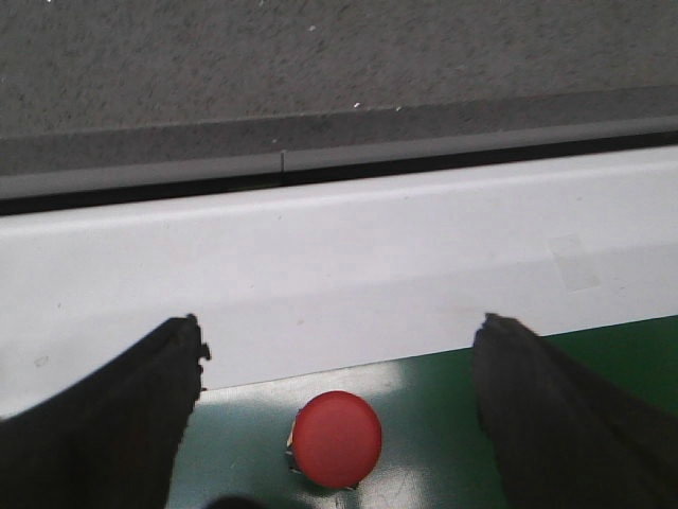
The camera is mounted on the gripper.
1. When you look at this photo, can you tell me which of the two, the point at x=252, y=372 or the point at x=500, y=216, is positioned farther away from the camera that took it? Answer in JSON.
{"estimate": "point at x=500, y=216"}
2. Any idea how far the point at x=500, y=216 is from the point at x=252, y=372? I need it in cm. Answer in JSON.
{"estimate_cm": 23.6}
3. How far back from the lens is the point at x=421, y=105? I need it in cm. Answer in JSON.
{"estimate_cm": 36.3}
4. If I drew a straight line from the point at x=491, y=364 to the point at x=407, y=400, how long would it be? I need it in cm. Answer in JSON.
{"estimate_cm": 19.7}
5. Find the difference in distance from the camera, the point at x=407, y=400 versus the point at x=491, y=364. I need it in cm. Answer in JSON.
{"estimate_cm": 18.5}
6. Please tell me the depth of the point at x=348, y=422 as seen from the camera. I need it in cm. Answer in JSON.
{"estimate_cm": 23.1}
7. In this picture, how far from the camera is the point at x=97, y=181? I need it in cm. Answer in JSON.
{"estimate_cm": 39.8}
